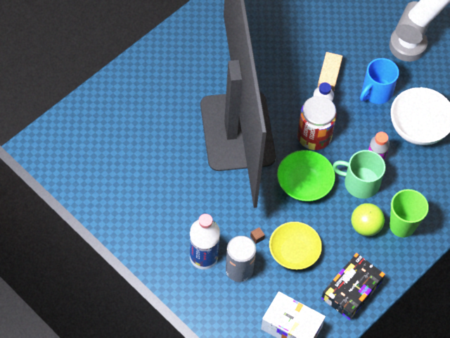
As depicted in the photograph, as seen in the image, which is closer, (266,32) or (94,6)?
(266,32)

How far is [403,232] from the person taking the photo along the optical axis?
2.897 m

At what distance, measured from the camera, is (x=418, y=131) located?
307.3 centimetres

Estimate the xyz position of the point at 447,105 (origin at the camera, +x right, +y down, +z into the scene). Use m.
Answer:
(0.562, -0.159, 3.052)

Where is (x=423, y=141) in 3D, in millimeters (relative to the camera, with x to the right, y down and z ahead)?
(491, -69, 2987)

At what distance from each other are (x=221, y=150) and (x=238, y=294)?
387 millimetres

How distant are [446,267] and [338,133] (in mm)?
747

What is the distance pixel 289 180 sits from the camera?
2.989m

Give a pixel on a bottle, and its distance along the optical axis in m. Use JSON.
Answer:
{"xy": [204, 242], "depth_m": 2.749}

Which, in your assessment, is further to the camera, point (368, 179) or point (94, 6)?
point (94, 6)

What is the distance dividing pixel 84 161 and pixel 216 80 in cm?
41.0

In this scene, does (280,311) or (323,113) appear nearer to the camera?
(280,311)

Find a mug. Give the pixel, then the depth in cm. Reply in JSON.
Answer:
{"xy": [363, 173], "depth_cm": 300.7}

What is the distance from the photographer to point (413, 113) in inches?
121.87

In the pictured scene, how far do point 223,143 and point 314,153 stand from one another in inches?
9.04

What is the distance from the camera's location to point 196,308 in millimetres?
2820

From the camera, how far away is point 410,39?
310.4 cm

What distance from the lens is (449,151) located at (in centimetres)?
305.2

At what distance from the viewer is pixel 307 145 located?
302.3cm
